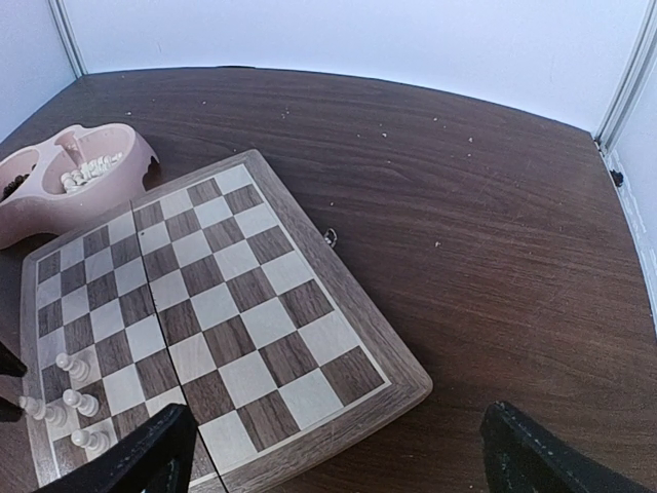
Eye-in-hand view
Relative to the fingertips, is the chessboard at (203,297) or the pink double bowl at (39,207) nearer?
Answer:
chessboard
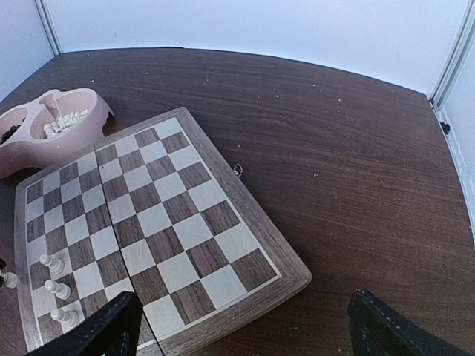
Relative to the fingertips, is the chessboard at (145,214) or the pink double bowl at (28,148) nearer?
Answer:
chessboard
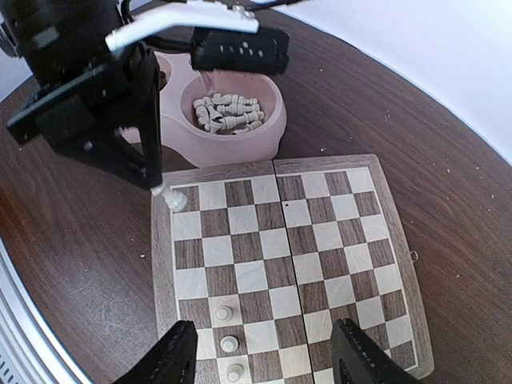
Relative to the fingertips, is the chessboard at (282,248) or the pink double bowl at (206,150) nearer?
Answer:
chessboard
